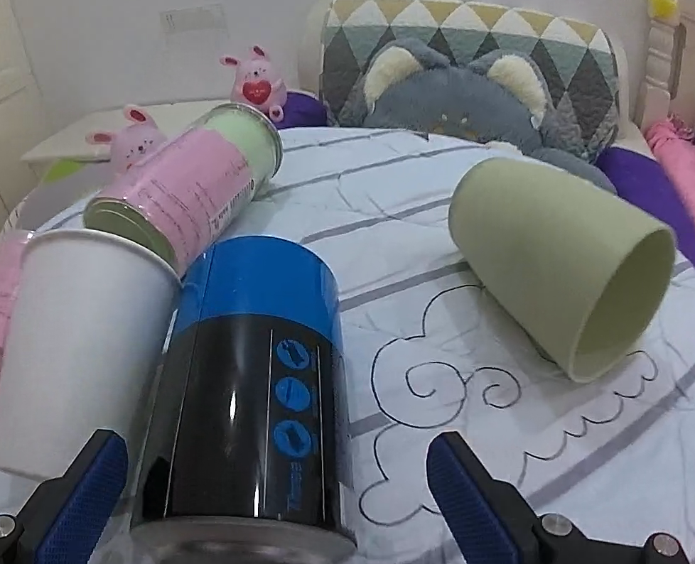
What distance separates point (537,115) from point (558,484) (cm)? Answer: 78.1 cm
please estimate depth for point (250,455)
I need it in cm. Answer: 9.7 cm
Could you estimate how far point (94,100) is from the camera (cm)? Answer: 148.2 cm
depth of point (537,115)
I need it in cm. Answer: 74.9 cm
